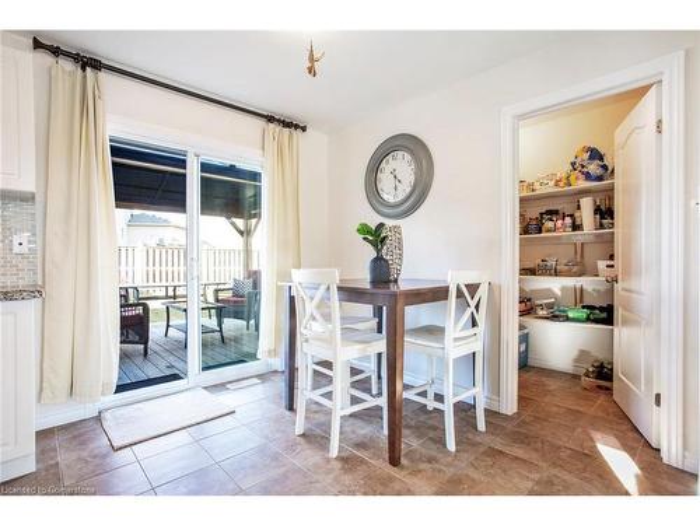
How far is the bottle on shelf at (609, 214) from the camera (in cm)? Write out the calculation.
Endpoints: (608, 196), (608, 228)
Real size ≈ 28.3 cm
Apparent size = 228 − 196 = 32 px
Focal length ≈ 330 px
Depth = focal length × real size / apparent size = 330 × 28.3 / 32 = 291.8 cm
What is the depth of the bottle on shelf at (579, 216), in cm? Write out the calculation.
Endpoints: (577, 199), (579, 230)
Real size ≈ 29.0 cm
Apparent size = √((579 − 577)² + (230 − 199)²) = 31 px
Depth = focal length × real size / apparent size = 330 × 29.0 / 31 = 308.7 cm
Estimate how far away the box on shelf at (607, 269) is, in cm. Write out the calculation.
Endpoints: (597, 269), (616, 269)
Real size ≈ 16.7 cm
Apparent size = 616 − 597 = 19 px
Depth = focal length × real size / apparent size = 330 × 16.7 / 19 = 290.1 cm
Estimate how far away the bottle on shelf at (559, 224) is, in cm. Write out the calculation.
Endpoints: (560, 214), (560, 232)
Real size ≈ 17.7 cm
Apparent size = 232 − 214 = 18 px
Depth = focal length × real size / apparent size = 330 × 17.7 / 18 = 324.5 cm
